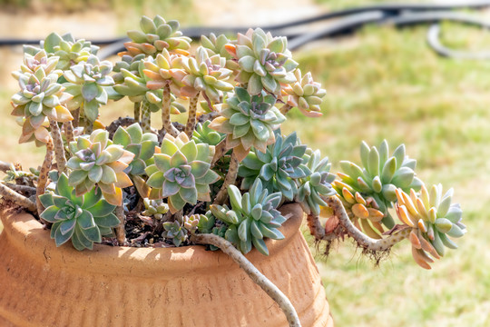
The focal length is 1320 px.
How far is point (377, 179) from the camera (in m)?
1.295
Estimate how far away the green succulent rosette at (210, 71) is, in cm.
119.1
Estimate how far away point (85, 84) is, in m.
1.206
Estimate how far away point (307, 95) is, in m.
1.233
